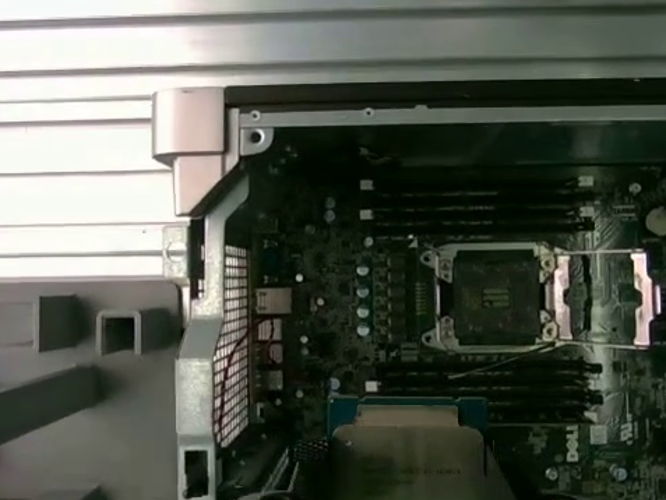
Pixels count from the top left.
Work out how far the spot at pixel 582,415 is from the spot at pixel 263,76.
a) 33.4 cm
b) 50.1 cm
a)
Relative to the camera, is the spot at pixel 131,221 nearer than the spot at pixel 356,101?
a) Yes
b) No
b)
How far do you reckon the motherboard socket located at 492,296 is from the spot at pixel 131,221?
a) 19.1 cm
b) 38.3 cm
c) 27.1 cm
c)
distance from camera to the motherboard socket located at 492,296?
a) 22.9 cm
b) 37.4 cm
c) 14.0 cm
b)
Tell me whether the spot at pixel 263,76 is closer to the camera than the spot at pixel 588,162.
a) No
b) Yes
a)
